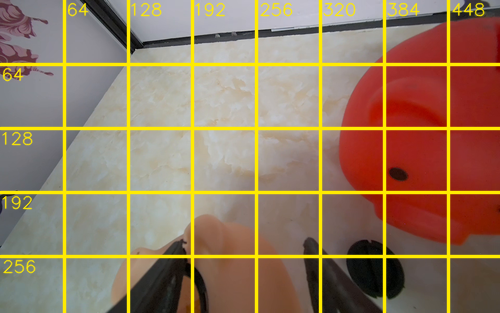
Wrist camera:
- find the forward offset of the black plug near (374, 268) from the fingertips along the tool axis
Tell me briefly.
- Close to 2.0 centimeters.
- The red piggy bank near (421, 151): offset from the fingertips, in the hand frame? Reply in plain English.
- 8.3 centimeters right, 5.1 centimeters up and 1.1 centimeters forward, relative to the hand.
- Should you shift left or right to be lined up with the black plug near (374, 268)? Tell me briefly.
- From what I can see, right.
